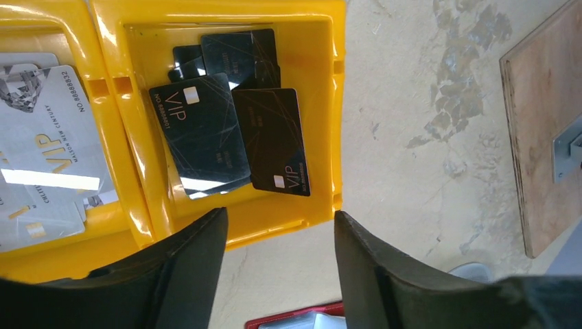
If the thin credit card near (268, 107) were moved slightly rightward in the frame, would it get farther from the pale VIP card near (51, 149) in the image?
yes
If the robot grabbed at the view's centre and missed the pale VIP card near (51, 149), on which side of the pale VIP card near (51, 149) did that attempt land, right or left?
right
